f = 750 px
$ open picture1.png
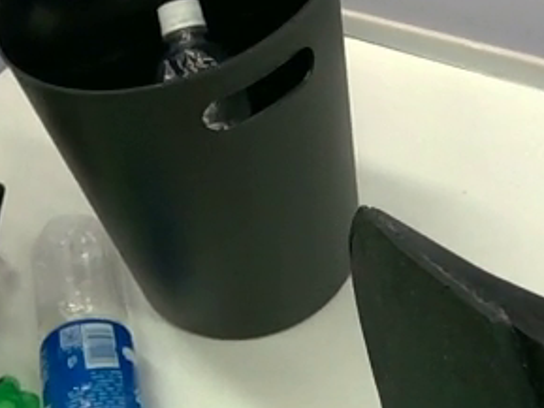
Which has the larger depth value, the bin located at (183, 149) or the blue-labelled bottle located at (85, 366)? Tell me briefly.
The blue-labelled bottle is more distant.

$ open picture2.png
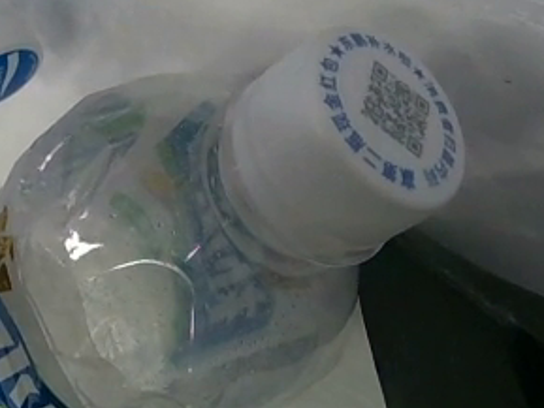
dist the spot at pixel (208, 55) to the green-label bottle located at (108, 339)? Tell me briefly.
I'd say 77 mm.

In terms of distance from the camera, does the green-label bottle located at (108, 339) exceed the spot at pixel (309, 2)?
No

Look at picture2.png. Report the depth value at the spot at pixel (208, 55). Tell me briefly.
The depth is 170 mm.

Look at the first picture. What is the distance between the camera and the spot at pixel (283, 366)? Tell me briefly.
Close to 509 mm.

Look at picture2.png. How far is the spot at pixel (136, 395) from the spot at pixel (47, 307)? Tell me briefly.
Estimated: 20 mm.

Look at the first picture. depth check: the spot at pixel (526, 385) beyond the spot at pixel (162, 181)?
No

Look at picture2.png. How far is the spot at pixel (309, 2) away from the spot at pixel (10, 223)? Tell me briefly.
Around 71 mm, point to point.

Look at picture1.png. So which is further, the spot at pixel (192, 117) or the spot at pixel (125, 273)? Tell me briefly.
The spot at pixel (125, 273) sits farther back.

